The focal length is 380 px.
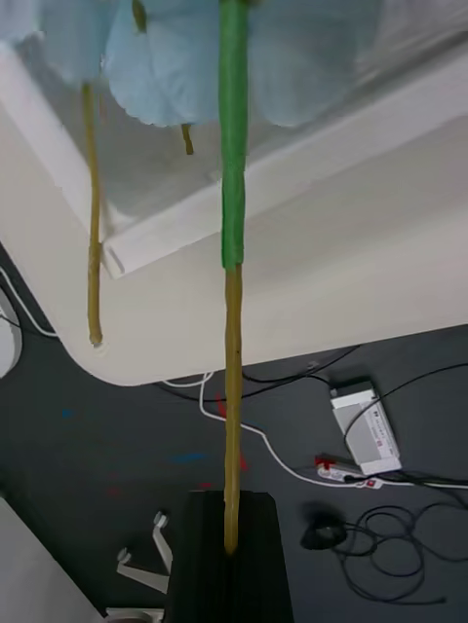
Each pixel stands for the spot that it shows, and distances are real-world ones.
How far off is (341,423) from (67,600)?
2191mm

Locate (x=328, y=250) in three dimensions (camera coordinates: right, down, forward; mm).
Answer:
(65, -42, 259)

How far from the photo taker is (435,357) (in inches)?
44.96

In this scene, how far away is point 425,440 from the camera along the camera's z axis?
1287mm

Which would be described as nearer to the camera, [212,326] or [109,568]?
[212,326]

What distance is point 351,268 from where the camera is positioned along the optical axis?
0.855 ft

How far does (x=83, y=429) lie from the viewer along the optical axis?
1680mm

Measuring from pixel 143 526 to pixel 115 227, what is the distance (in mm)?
2197

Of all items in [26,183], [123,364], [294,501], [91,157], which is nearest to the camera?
[91,157]

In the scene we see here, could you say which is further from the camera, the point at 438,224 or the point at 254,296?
the point at 254,296

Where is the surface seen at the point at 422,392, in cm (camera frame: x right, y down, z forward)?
(60.3, 25.6, 120.1)

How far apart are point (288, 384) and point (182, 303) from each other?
1.07 m

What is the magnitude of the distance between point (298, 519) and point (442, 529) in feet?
1.80

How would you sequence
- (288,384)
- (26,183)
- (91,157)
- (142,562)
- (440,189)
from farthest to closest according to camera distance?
(142,562), (288,384), (26,183), (440,189), (91,157)

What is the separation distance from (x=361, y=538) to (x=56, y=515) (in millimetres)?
1563

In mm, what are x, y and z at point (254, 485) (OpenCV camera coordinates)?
(93, 704, 1543)

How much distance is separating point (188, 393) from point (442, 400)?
87.6 cm

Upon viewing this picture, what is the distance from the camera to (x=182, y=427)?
1.56 meters

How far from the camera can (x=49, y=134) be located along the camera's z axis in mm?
139

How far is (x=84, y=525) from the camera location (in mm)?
2043

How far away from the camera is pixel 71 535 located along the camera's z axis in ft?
6.92

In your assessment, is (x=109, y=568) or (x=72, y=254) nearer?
(x=72, y=254)

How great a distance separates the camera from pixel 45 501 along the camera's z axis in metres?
2.00
